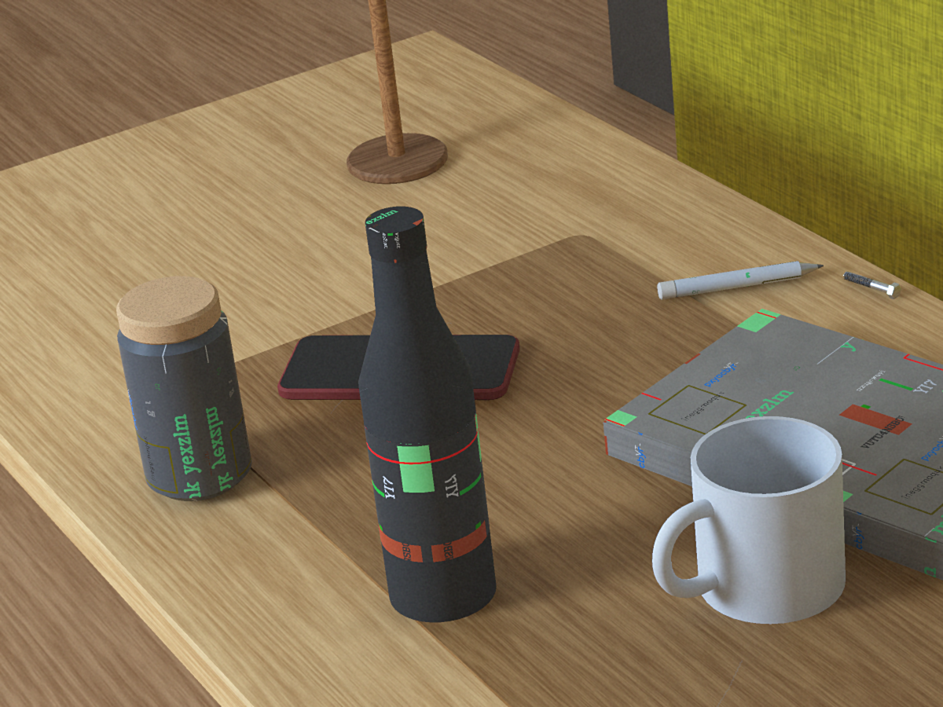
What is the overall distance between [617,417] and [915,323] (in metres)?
0.236

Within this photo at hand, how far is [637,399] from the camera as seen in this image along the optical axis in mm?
1442

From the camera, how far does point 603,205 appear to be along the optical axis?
1733 mm

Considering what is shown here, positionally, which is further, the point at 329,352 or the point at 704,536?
the point at 329,352

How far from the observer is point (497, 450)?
1.453m

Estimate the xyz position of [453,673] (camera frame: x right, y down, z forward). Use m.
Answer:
(-0.009, 0.170, 1.268)

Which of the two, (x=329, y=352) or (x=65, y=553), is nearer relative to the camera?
(x=329, y=352)

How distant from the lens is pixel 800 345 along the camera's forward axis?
1479 mm

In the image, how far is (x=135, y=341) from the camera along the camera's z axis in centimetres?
138.9

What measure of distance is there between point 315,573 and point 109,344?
333mm

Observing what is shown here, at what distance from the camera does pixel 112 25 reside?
4.434 meters

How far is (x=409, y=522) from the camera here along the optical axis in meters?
1.275

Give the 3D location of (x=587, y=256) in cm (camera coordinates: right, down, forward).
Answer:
(8.0, -6.7, 166.2)

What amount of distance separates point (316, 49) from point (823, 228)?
2246mm

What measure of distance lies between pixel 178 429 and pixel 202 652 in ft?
0.511

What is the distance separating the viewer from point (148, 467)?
143.4 cm

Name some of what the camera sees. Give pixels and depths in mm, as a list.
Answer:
- mug (762, 533): 1246 mm
- jar (183, 388): 1393 mm

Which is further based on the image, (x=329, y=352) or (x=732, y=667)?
(x=329, y=352)
